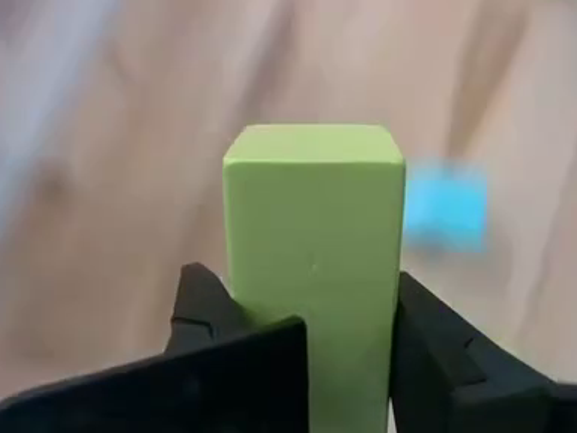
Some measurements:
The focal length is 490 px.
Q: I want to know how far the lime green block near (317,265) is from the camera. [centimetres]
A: 8 cm
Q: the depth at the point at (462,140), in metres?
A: 0.23 m
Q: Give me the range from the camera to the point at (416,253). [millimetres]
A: 226 mm
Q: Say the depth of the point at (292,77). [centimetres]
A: 21 cm
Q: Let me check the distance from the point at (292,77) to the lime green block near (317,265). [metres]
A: 0.15 m
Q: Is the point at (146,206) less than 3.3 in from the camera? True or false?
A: false
